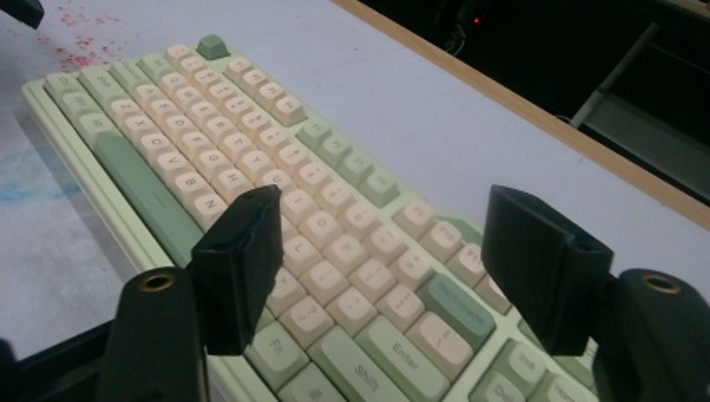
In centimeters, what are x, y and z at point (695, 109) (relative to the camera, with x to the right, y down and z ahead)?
(116.0, -31.3, 122.4)

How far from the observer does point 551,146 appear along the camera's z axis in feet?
1.189

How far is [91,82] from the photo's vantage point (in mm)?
226

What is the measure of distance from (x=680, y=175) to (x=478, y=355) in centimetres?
160.9

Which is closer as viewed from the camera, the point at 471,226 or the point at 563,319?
the point at 563,319

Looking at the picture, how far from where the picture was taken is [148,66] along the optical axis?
0.818ft

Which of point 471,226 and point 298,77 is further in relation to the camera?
point 298,77

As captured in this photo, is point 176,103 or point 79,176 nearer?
point 79,176

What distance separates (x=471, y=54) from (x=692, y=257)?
5.588 feet

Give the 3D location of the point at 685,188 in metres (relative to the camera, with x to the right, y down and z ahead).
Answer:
(1.196, -0.050, 1.297)

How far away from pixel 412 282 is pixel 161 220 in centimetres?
12.3

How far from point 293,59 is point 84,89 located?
193mm

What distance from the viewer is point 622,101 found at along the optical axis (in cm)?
135.1

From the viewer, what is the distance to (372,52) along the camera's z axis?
0.421m

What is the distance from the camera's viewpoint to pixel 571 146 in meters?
0.390

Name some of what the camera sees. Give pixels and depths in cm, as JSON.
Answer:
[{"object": "key rows", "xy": [253, 141], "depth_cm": 22.6}]

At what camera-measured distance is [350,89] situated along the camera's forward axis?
35.3cm

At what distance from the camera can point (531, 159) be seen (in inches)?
13.31
